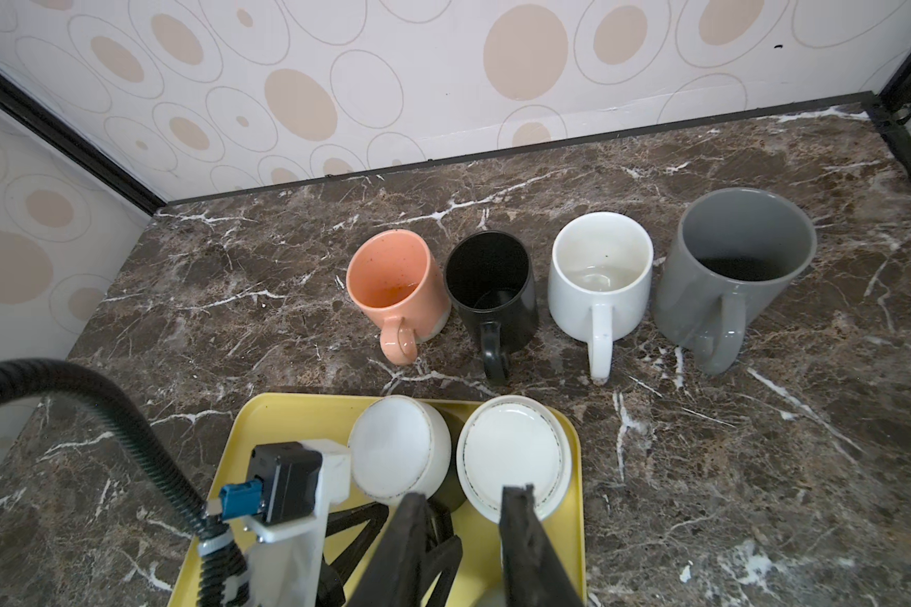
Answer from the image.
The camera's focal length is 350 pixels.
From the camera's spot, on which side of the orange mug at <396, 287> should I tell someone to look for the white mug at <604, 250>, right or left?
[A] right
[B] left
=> A
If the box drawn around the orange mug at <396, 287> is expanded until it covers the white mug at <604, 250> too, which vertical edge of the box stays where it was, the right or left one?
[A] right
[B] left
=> B
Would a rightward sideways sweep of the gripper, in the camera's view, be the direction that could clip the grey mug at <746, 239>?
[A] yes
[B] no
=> A
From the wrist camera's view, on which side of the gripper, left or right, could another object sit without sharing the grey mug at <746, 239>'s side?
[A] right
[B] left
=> B
